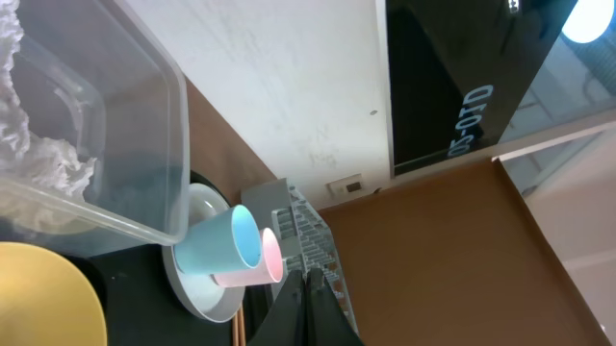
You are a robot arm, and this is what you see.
fingertips to the yellow bowl @ (52,316), forward component along the gripper's axis only? In metres, please. Approximately 0.063 meters.
how far sideways is the yellow bowl @ (52,316) from the tool tip
In metres, please. Roughly 0.159 meters left for the yellow bowl @ (52,316).
For the gripper to line up with the yellow bowl @ (52,316), what vertical move in the gripper's own frame is needed? In metres, please. Looks like 0.093 meters down.
